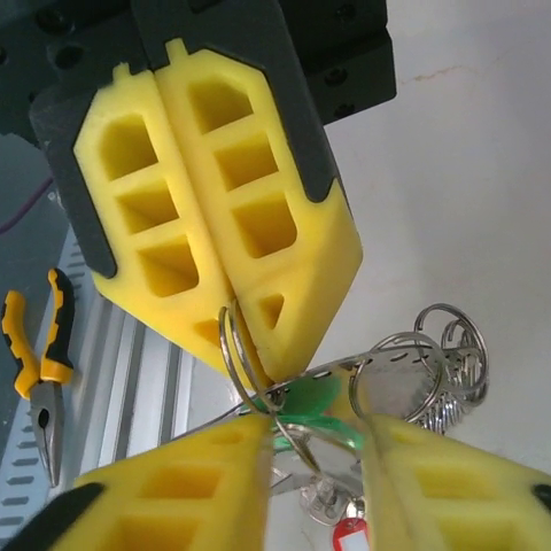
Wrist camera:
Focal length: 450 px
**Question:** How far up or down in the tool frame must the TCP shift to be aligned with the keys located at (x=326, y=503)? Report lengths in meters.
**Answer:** down: 0.147 meters

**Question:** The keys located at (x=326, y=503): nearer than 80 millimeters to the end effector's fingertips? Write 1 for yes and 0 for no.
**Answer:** 0

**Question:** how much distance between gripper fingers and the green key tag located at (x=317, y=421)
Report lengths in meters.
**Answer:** approx. 0.004 meters

